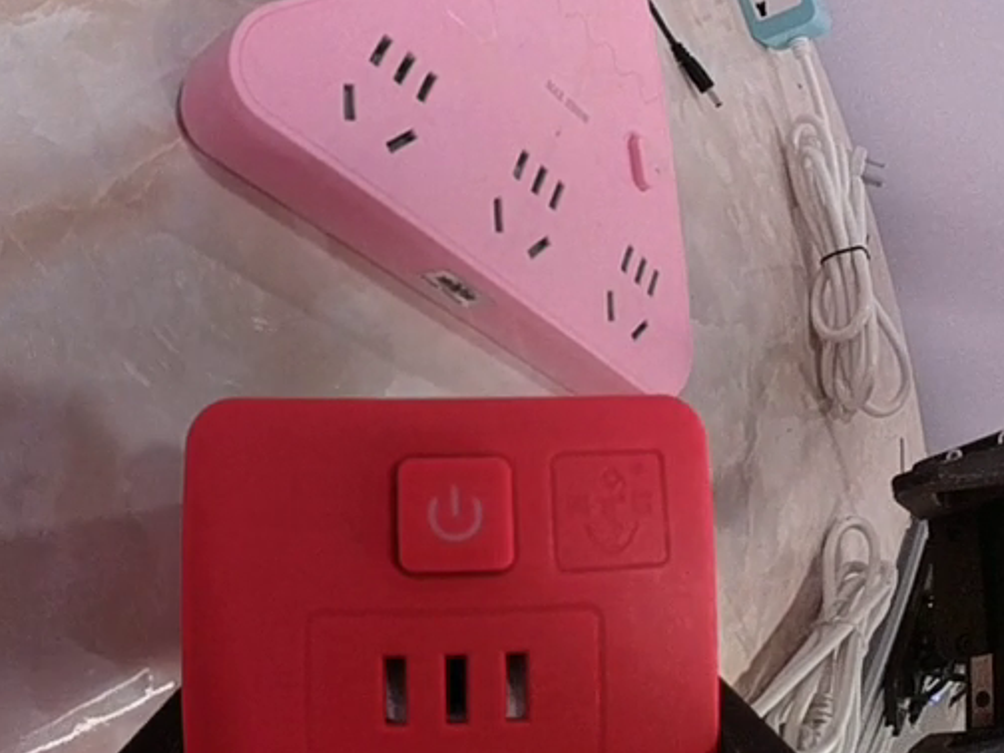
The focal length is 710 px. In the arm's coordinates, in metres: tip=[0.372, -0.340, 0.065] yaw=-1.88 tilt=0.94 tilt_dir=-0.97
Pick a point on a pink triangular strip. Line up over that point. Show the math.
Pink triangular strip: at (475, 162)
Where the gripper would land: (274, 637)
Offset right in the image ≈ 0.027 m
Offset up in the image ≈ 0.099 m
Image right, in the arm's axes = (cos(yaw), sin(yaw)) = (cos(-1.88), sin(-1.88)) = (-0.304, -0.953)
Image up, in the arm's axes = (-sin(yaw), cos(yaw)) = (0.953, -0.304)
Move = offset right × image right + offset up × image up = 0.027 × (-0.304, -0.953) + 0.099 × (0.953, -0.304) = (0.086, -0.056) m
New position = tip + move = (0.372, -0.340) + (0.086, -0.056) = (0.458, -0.396) m
Length of the move = √(0.086² + (-0.056)²) = 0.103 m
Already lined up (within 0.02 m)? 0.103 ≥ 0.02, so no
